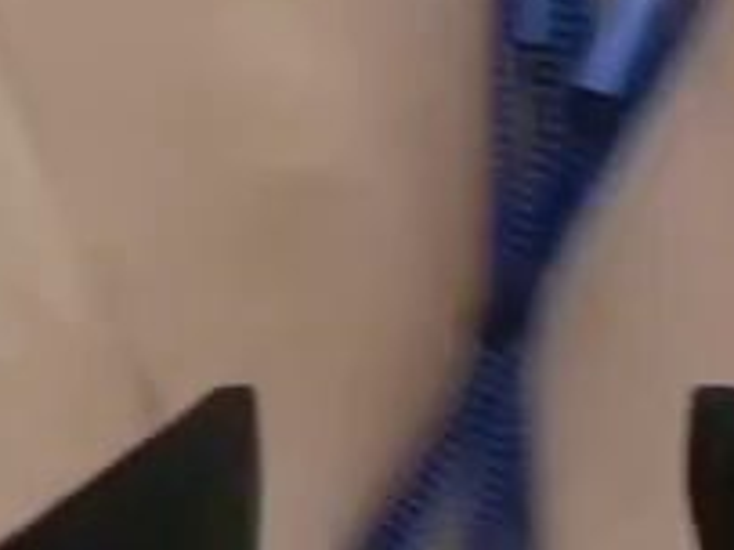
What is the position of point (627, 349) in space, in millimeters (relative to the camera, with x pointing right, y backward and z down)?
(39, -176, 11)

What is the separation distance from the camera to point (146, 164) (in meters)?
0.178

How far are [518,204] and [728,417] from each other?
0.081 m

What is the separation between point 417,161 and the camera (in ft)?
0.578

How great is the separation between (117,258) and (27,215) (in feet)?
0.051

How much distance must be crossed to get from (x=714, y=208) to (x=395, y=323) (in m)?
0.051

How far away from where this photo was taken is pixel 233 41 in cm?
17.6

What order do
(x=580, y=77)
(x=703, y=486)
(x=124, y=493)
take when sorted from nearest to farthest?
(x=124, y=493), (x=703, y=486), (x=580, y=77)

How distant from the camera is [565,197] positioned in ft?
0.576

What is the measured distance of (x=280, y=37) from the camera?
17.6cm

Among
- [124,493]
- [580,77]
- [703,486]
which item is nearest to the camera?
[124,493]

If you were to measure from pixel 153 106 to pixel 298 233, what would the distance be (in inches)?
1.15

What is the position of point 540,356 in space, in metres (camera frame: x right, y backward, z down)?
(0.026, -0.177, 0.012)

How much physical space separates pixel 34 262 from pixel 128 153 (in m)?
0.022

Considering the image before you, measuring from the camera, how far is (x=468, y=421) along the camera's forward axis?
0.178 metres

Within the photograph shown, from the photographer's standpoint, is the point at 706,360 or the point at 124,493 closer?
the point at 124,493

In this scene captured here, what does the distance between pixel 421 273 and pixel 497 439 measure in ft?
0.091

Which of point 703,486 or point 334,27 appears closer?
point 703,486

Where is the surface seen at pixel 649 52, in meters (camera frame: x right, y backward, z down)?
(0.042, -0.174, -0.033)

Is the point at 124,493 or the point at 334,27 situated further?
the point at 334,27

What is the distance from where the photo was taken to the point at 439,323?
178 mm

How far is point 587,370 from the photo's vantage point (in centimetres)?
17.7

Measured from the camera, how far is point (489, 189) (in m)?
0.176
